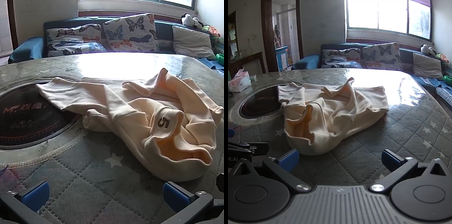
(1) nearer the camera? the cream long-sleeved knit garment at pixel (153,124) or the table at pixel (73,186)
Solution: The table.
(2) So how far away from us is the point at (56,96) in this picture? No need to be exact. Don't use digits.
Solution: Thirty-five centimetres.
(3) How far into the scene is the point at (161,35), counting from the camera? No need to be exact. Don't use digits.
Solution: One hundred ninety-seven centimetres.
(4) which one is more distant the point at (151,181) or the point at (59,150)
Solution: The point at (59,150).
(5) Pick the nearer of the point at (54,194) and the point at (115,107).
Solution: The point at (54,194).
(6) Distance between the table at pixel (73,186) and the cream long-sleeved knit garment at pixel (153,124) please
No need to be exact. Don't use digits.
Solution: Thirteen centimetres.
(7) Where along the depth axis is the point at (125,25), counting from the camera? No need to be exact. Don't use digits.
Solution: One hundred seventy-seven centimetres.
